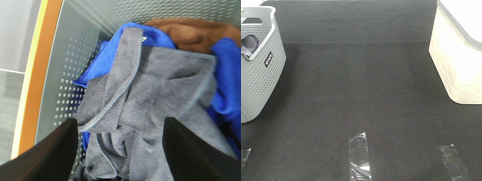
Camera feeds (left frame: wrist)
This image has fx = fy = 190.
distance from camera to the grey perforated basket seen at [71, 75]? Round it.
28cm
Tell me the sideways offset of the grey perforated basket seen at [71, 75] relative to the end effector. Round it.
left: 7cm
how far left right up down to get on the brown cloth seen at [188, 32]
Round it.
right: 11cm; up: 4cm
